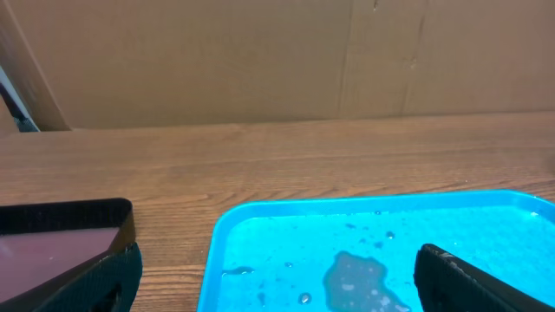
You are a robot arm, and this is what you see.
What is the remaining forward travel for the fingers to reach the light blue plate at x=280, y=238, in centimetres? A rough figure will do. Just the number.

17

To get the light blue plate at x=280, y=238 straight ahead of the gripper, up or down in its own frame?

down

